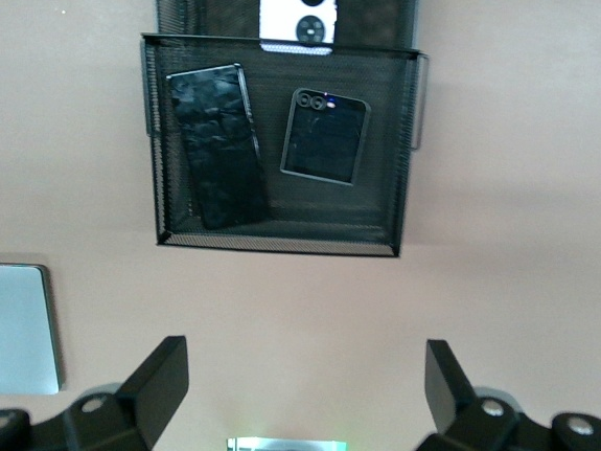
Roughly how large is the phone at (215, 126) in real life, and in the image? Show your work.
Physical size ≈ 15.6 cm
Endpoints: (203, 69), (236, 225)
Size in the image = √((236 - 203)² + (225 - 69)²) = 159 px
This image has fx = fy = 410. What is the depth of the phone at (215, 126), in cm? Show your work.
Distance = focal length × physical size / size in the image = 410 × 15.6 / 159 = 40.2 cm
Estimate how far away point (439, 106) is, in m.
0.521
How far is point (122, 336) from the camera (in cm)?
60.6
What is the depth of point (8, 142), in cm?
52.7
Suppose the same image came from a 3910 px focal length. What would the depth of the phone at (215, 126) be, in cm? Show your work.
Distance = focal length × physical size / size in the image = 3910 × 15.6 / 159 = 383.6 cm
